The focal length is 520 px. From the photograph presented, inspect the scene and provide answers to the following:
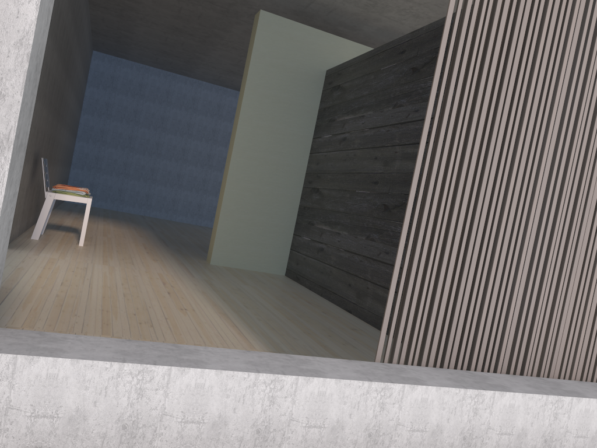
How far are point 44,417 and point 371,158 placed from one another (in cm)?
325

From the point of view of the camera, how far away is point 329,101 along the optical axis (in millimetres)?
5058

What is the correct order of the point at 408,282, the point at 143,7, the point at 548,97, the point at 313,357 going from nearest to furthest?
the point at 313,357 → the point at 408,282 → the point at 548,97 → the point at 143,7

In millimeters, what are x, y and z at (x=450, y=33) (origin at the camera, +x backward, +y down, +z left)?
(-3352, -1234, -985)

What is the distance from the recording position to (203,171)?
1017 centimetres

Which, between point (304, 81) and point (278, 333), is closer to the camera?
point (278, 333)

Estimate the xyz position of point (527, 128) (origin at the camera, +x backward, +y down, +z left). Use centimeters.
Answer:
(-182, -34, -81)

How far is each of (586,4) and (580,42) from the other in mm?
149

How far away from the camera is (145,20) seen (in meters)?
6.92

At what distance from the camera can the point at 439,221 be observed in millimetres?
1717

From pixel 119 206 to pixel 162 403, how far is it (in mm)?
9006

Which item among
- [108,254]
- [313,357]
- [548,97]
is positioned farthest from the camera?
[108,254]

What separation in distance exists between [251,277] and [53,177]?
337 centimetres

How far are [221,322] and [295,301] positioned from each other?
3.94ft

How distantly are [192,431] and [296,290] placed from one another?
3230mm

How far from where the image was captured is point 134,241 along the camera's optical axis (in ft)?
18.4

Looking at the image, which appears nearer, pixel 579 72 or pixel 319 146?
pixel 579 72

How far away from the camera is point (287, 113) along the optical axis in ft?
17.0

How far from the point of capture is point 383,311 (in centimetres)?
350

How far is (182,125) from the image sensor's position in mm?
9952

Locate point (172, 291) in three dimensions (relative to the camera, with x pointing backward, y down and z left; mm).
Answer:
(-3393, 446, 825)

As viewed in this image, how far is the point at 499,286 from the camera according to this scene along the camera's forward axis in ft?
6.11

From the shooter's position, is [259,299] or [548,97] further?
[259,299]
